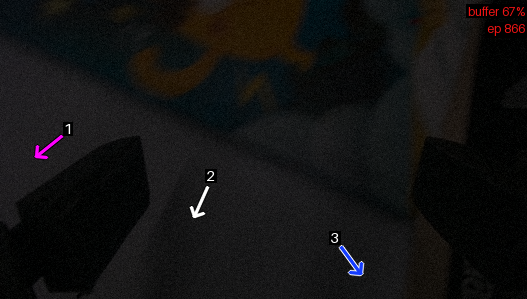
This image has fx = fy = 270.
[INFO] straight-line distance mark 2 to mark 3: 77 mm.
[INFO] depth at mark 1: 132 mm.
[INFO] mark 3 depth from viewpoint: 114 mm.
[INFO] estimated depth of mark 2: 123 mm.
